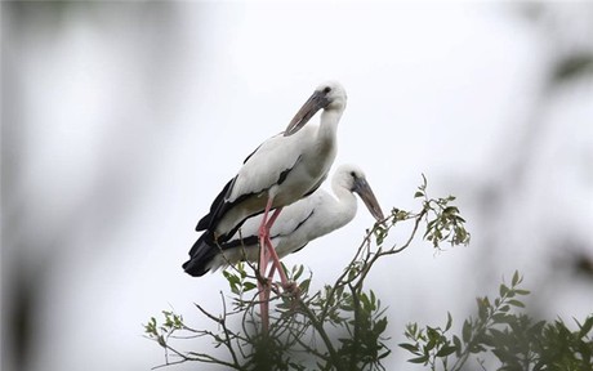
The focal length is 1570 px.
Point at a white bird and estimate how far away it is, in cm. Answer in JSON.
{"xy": [277, 174], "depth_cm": 364.8}
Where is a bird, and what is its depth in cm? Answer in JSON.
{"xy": [294, 223], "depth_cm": 422.5}
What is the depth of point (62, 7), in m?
1.559
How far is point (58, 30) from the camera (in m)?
1.554
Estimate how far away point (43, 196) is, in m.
1.566
